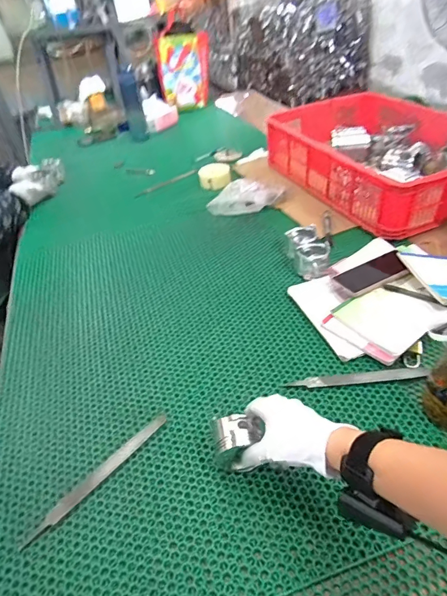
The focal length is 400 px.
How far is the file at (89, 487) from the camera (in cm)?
57.0
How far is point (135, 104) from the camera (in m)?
1.571
